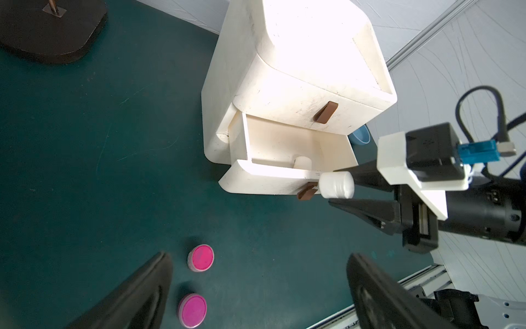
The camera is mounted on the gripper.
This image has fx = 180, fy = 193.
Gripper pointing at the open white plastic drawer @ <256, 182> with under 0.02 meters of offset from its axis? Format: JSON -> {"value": false}
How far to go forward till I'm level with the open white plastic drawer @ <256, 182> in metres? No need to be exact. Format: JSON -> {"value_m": 0.14}
